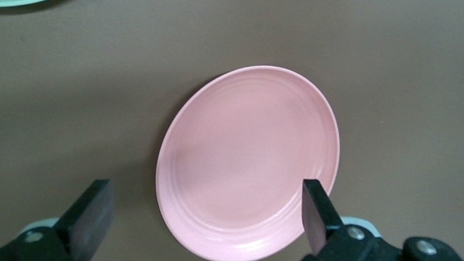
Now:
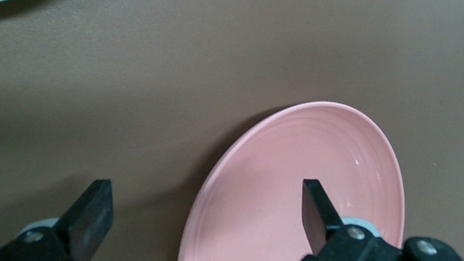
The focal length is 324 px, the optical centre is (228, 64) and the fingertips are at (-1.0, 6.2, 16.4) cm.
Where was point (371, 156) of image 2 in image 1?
[313, 111]
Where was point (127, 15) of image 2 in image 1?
[123, 4]
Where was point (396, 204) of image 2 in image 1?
[333, 148]
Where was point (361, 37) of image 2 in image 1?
[313, 16]
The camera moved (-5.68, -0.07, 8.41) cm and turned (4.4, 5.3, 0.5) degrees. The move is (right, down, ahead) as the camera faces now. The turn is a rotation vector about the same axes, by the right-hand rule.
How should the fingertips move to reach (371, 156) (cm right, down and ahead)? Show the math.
Same point in image 1: (313, 111)
Lens distortion: small
With the camera's turn undone = (313, 111) rotated by (-4.4, -5.3, -0.5) degrees = (283, 135)
Parallax in x = 283 − 371 = -88 px
Pixels from centre = 283 − 228 = 55 px
Depth = (focal length × move right − pixels from centre × move ahead) ÷ parallax = (324 × (-5.68) − 55 × 8.41) ÷ (-88) = (-1840.32 − 462.55) ÷ (-88) = -2302.87 ÷ (-88) = 26.2 cm
Right of the camera = (x − centre x) × depth ÷ focal length = (371 − 228) × 26.2 ÷ 324 = 11.6 cm
Down from the camera = (y − centre y) × depth ÷ focal length = (156 − 64) × 26.2 ÷ 324 = 7.4 cm
Offset = (right, down, depth) − fingertips = (11.6, 7.4, 26.2) − (-1.0, 6.2, 16.4) = (12.6, 1.2, 9.8) cm
Between the fingers? no
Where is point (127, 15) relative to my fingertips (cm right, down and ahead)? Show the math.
Same point in image 1: (123, 4)
Lens distortion: small
With the camera's turn undone = (123, 4) rotated by (-4.4, -5.3, -0.5) degrees = (90, 29)
Parallax in x = 90 − 127 = -37 px
Pixels from centre = 90 − 228 = -138 px
Depth = (focal length × move right − pixels from centre × move ahead) ÷ parallax = (324 × (-5.68) − (-138) × 8.41) ÷ (-37) = (-1840.32 − (-1160.58)) ÷ (-37) = -679.74 ÷ (-37) = 18.4 cm
Right of the camera = (x − centre x) × depth ÷ focal length = (127 − 228) × 18.4 ÷ 324 = -5.7 cm
Down from the camera = (y − centre y) × depth ÷ focal length = (15 − 64) × 18.4 ÷ 324 = -2.8 cm
Offset = (right, down, depth) − fingertips = (-5.7, -2.8, 18.4) − (-1.0, 6.2, 16.4) = (-4.7, -9.0, 2.0) cm
Between the fingers? no
